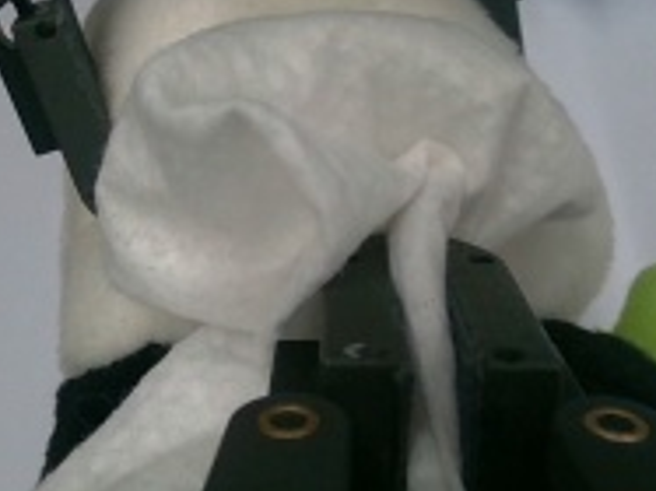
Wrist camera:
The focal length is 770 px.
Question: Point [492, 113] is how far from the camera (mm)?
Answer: Roughly 117 mm from the viewpoint.

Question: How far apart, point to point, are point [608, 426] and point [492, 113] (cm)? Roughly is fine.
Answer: roughly 6 cm

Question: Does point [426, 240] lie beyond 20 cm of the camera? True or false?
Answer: false

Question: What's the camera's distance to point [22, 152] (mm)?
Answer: 251 mm.

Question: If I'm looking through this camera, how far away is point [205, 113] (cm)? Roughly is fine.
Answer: Maybe 10 cm.

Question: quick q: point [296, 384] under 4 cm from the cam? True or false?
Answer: false

